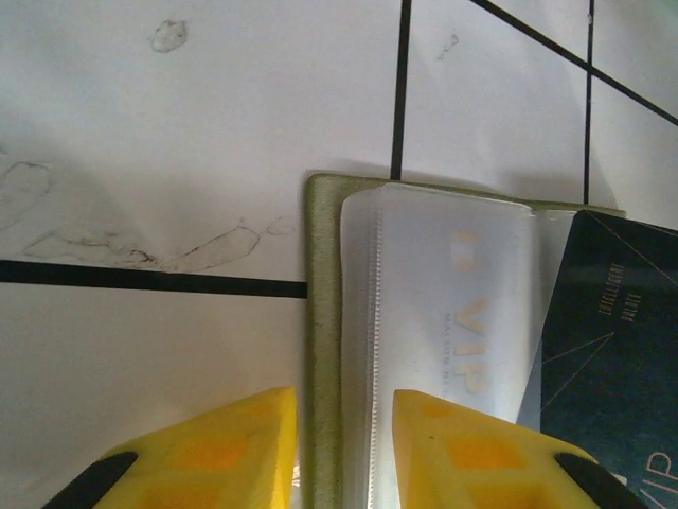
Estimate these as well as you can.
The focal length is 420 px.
* **which farther the dark card located at (605, 350) or the spot at pixel (530, 80):** The spot at pixel (530, 80).
* **the spot at pixel (635, 55) camera distance:** 0.194m.
* **the spot at pixel (109, 133) z distance from camera:** 0.081m.
* **distance from camera to the spot at pixel (338, 327):** 0.106m.
* **direct distance the spot at pixel (635, 55)–the dark card located at (605, 350):** 0.156m.
* **estimated depth of the spot at pixel (145, 443):** 0.067m.
* **the spot at pixel (176, 251) depth (from camera):** 0.087m.
* **the spot at pixel (156, 25) camera distance:** 0.086m.
